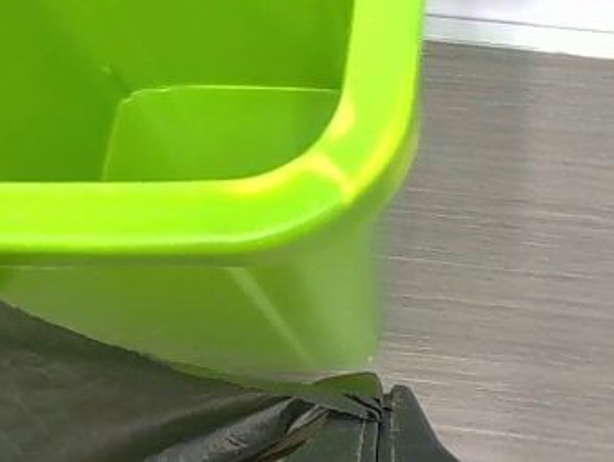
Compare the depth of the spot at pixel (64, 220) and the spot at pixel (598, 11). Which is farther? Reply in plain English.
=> It would be the spot at pixel (598, 11).
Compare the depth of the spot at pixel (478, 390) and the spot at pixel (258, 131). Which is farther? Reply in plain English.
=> It would be the spot at pixel (258, 131).
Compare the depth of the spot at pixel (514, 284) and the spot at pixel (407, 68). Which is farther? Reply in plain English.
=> It would be the spot at pixel (514, 284).
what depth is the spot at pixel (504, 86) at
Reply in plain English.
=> Roughly 60.1 cm.
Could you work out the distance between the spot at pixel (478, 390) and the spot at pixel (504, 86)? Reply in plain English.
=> Looks like 25.8 cm.
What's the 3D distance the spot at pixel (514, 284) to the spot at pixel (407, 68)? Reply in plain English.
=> That's roughly 39.1 cm.
